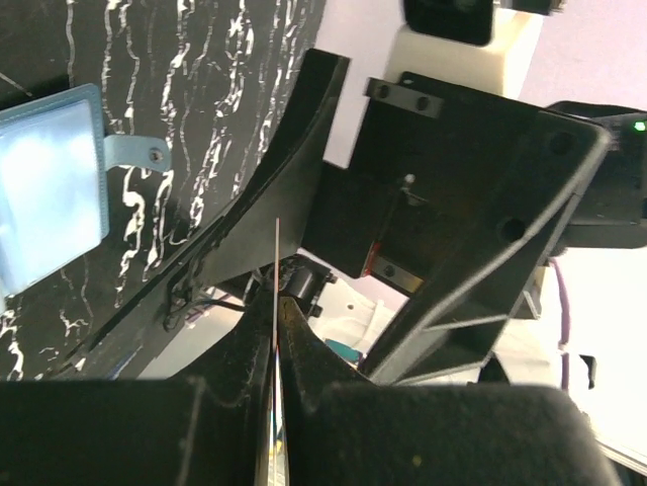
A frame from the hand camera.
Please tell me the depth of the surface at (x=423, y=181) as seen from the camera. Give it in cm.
20.4 cm
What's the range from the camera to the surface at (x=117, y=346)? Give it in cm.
39.9 cm
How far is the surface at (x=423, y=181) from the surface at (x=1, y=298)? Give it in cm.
21.8 cm
